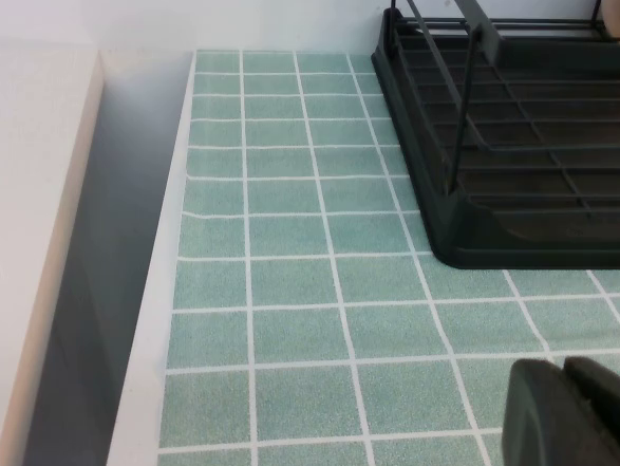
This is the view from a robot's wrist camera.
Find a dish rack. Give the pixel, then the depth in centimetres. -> (524, 172), 41.9 cm
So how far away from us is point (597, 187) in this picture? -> 41.4 cm from the camera.
